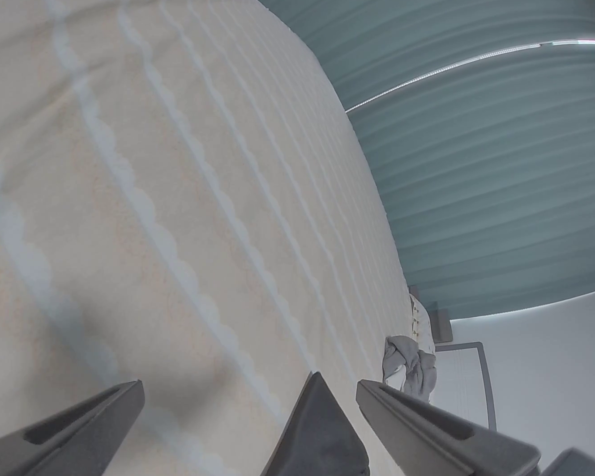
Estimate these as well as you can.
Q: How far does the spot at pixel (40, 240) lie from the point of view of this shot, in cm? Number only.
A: 7.0
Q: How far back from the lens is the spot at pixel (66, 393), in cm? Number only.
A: 5.8
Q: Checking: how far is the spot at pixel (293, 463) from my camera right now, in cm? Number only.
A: 16.1
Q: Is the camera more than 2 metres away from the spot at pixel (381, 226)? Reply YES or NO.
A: NO
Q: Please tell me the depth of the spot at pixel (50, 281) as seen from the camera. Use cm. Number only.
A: 7.0
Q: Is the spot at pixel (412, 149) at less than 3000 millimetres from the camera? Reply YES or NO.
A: YES
